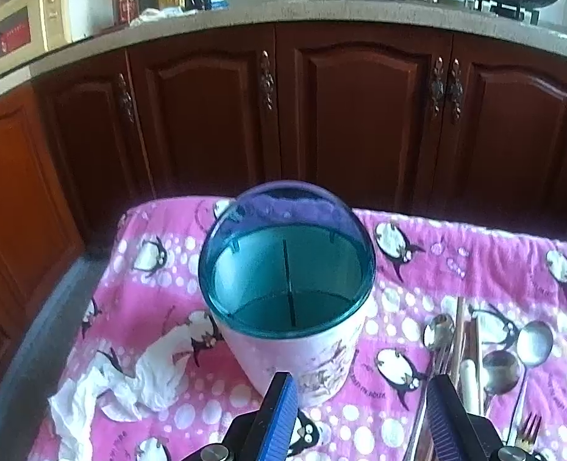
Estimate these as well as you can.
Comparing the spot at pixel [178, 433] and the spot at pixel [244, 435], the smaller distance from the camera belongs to the spot at pixel [244, 435].
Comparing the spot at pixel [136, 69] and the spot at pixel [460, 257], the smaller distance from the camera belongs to the spot at pixel [460, 257].
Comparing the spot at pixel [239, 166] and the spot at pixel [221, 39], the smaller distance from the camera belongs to the spot at pixel [221, 39].
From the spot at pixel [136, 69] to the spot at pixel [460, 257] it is 924mm.
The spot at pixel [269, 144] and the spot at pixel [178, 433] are 802mm apart.
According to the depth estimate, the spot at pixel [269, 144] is 971mm from the camera.
